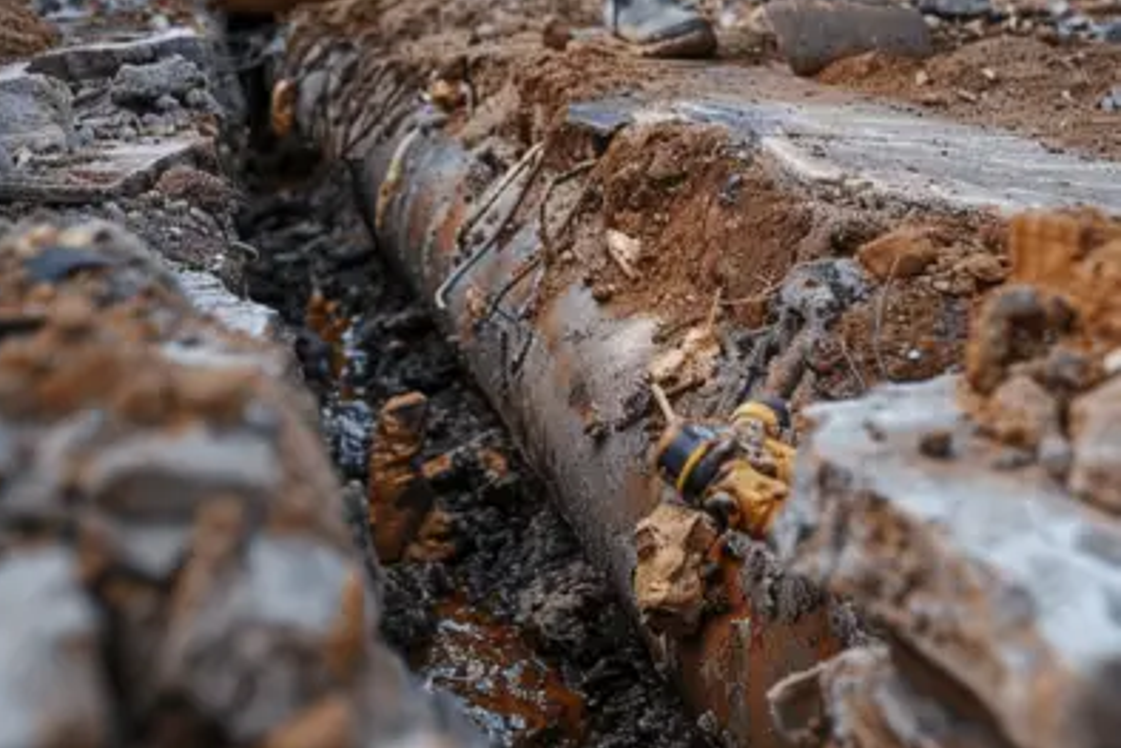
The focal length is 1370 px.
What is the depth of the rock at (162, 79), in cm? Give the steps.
Endpoints: (109, 92), (201, 73)
Physical span ≈ 24.7 cm
Apparent span = √((201 - 109)² + (92 - 73)²) = 94 px
Depth = focal length · physical span / apparent span = 1370 · 24.7 / 94 = 360.0 cm
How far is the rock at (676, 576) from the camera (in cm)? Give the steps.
Endpoints: (678, 503), (675, 635)
Physical span ≈ 17.5 cm
Apparent span = √((678 - 675)² + (635 - 503)²) = 132 px
Depth = focal length · physical span / apparent span = 1370 · 17.5 / 132 = 181.6 cm
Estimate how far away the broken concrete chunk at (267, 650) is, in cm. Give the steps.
Endpoints: (348, 558), (217, 727)
Physical span ≈ 11.5 cm
Apparent span = √((348 - 217)² + (727 - 558)²) = 214 px
Depth = focal length · physical span / apparent span = 1370 · 11.5 / 214 = 73.6 cm
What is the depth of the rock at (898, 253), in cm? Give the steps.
Endpoints: (857, 253), (938, 253)
Physical span ≈ 10.7 cm
Apparent span = 938 - 857 = 81 px
Depth = focal length · physical span / apparent span = 1370 · 10.7 / 81 = 181.0 cm
